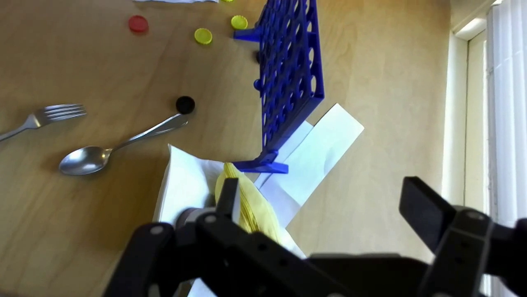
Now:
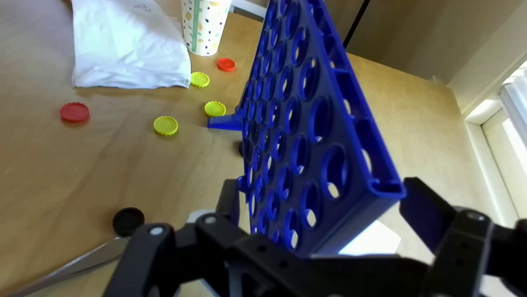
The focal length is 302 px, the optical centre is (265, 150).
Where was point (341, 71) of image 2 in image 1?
[312, 33]
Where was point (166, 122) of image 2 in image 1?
[203, 33]
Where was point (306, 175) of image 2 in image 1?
[291, 86]
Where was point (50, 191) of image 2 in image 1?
[134, 82]
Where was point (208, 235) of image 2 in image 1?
on the gripper
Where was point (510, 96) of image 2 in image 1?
[493, 19]
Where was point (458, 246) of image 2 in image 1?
on the gripper
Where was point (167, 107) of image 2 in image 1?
[202, 20]
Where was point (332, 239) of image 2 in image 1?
[297, 116]
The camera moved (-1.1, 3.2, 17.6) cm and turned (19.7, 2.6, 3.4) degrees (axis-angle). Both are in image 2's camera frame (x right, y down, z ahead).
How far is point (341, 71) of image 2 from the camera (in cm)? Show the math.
Match in image 1: (312, 33)
Lens distortion: small
With the camera's turn undone = (312, 33) rotated by (-19.7, -2.6, -3.4) degrees = (292, 141)
Parallax in y = 141 - 71 = 70 px
Pixels from centre = 141 - 150 = -9 px
Depth = (focal length * move down - pixels from centre * move ahead) / parallax = (302 * 3.2 - (-9) * 17.6) / 70 = (966.4 - (-158.4)) / 70 = 1124.8 / 70 = 16.1 cm
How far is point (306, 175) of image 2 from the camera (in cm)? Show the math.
Match in image 1: (291, 86)
Lens distortion: small
With the camera's turn undone = (291, 86) rotated by (-19.7, -2.6, -3.4) degrees = (276, 190)
Parallax in x = 276 - 306 = -30 px
Pixels from centre = 276 - 265 = 11 px
Depth = (focal length * move right - pixels from centre * move ahead) / parallax = (302 * (-1.1) - 11 * 17.6) / (-30) = (-332.2 - 193.6) / (-30) = -525.8 / (-30) = 17.5 cm
